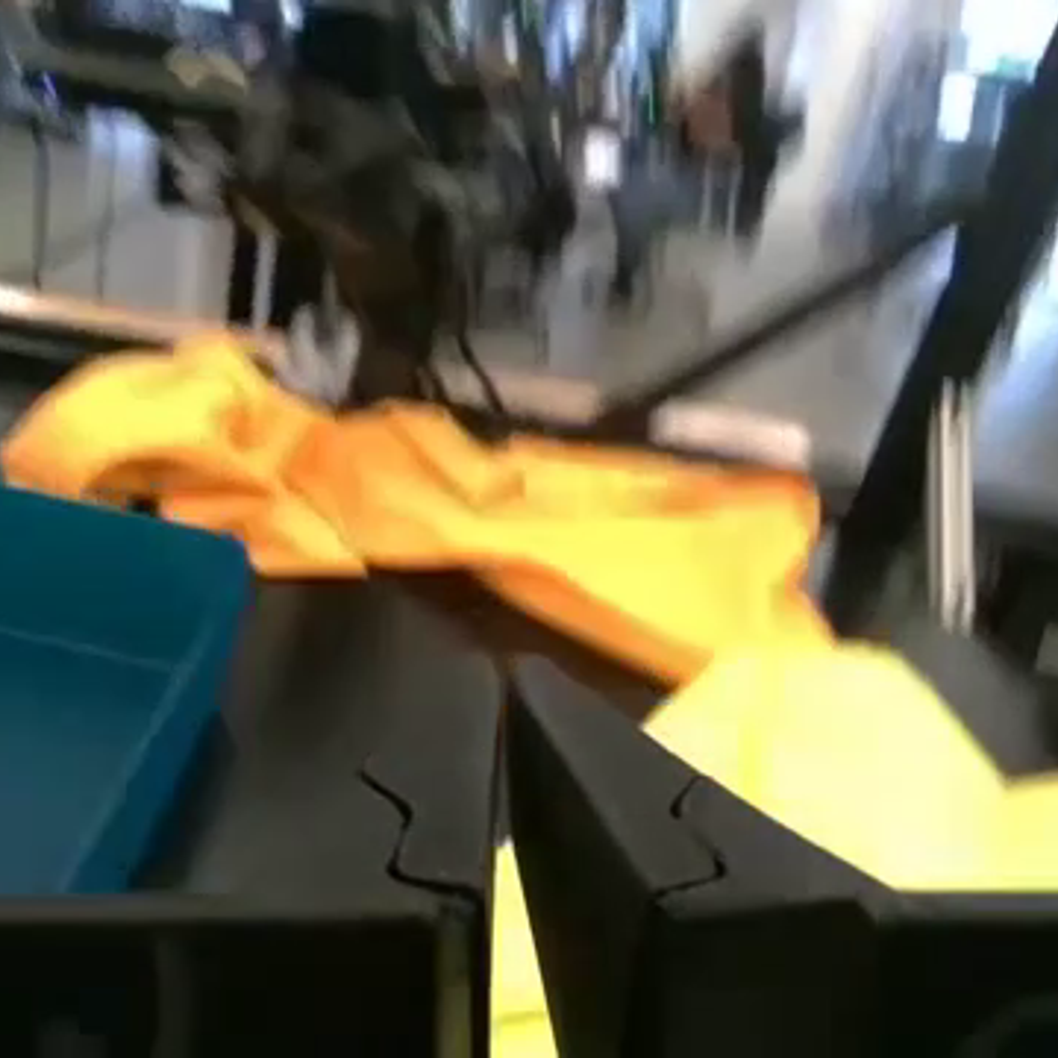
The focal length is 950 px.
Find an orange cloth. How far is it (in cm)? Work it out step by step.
Pixel: (648, 548)
Edges: (33, 409), (804, 596)
Size in the image = sqrt((804 - 33)^2 + (596 - 409)^2) = 793 px
True size: about 42.4 cm
Depth = focal length * true size / size in the image = 950 * 42.4 / 793 = 50.8 cm
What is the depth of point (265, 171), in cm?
44.1
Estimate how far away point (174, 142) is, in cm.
47.2
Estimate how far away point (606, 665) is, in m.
0.465
